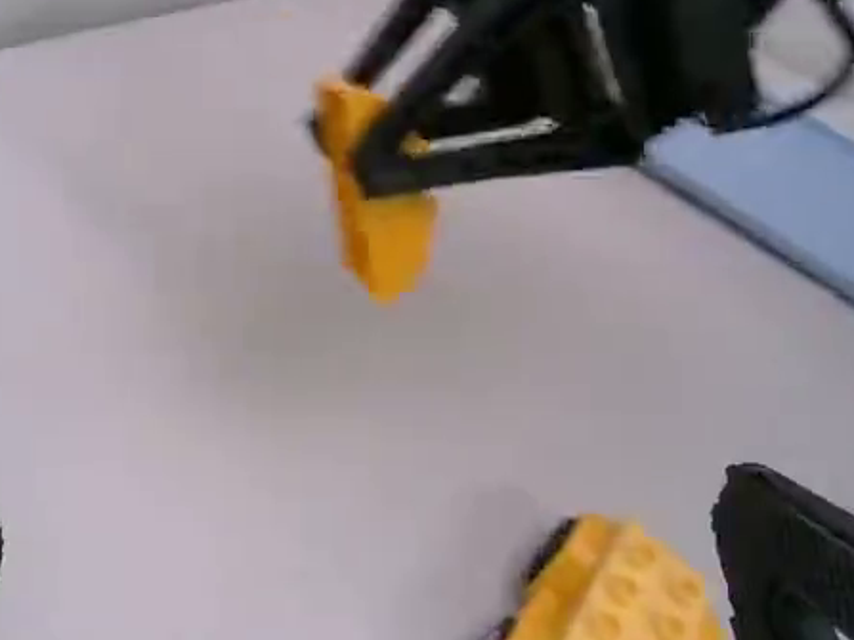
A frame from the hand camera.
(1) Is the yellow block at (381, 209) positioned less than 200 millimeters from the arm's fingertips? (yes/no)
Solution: yes
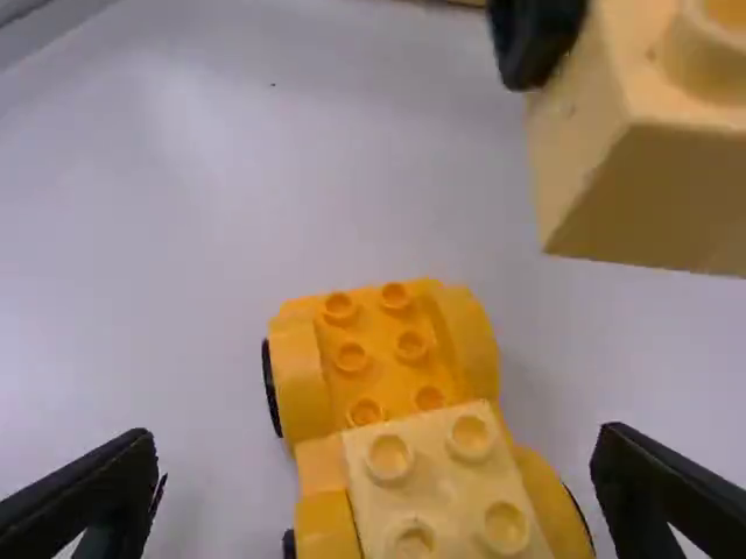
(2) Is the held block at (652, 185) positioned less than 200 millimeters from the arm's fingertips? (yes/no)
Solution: yes
